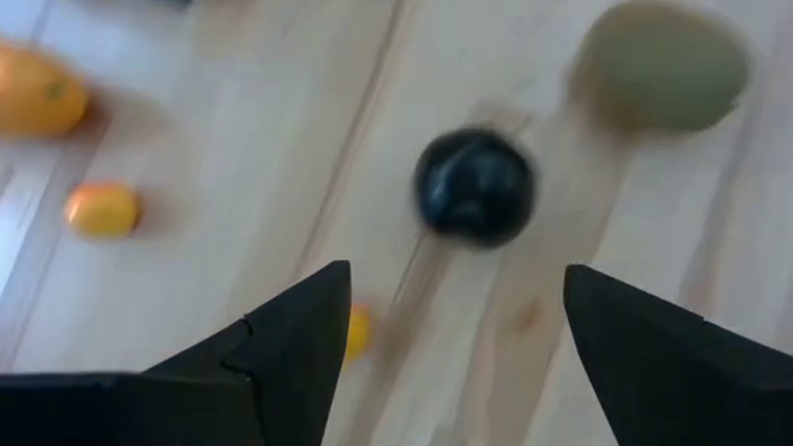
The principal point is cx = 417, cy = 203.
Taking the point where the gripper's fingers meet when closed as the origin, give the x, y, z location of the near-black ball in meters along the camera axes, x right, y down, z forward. (0.015, -0.026, 0.083)
